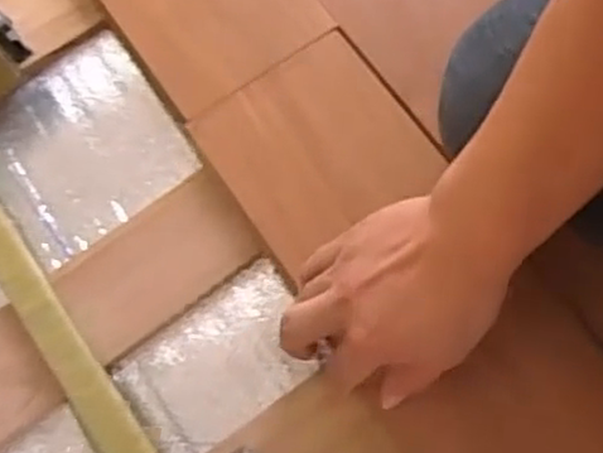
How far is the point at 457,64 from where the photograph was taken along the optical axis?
0.495 metres

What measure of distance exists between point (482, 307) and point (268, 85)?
0.259 metres

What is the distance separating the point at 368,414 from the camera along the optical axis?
58.3cm

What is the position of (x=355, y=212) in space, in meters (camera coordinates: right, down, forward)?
(0.039, -0.010, 0.614)

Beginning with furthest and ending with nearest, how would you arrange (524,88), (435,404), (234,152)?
(234,152)
(435,404)
(524,88)

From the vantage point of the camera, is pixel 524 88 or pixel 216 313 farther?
pixel 216 313

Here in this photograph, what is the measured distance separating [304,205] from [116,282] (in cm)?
14.4

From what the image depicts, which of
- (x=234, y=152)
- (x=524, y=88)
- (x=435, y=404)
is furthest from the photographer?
(x=234, y=152)

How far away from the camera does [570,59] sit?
1.267 feet

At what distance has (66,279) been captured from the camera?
0.621 meters

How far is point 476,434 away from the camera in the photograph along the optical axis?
0.566 metres

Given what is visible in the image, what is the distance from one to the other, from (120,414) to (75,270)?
110 mm

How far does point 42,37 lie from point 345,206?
0.948 ft

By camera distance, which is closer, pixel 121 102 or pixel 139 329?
pixel 139 329

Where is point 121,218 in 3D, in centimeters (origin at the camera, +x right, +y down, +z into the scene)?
(-13.4, -0.6, 64.9)

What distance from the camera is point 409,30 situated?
65.0cm

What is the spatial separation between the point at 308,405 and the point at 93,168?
0.799 ft

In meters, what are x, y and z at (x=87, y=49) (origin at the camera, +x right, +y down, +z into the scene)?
(-0.173, -0.143, 0.697)

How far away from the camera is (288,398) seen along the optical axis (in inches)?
23.26

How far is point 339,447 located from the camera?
57.9 cm

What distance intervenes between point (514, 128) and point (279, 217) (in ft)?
0.791

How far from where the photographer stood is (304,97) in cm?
63.9

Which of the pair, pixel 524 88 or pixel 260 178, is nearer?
pixel 524 88
